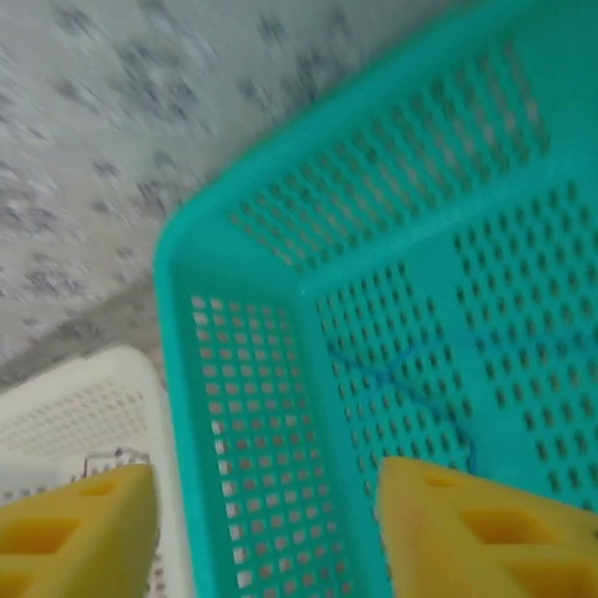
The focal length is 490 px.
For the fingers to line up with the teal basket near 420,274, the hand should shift ten centimetres right.
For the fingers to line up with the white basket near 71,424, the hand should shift fifteen centimetres left.
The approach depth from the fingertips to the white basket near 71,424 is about twenty-two centimetres.
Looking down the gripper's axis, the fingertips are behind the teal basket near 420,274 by twenty-one centimetres.
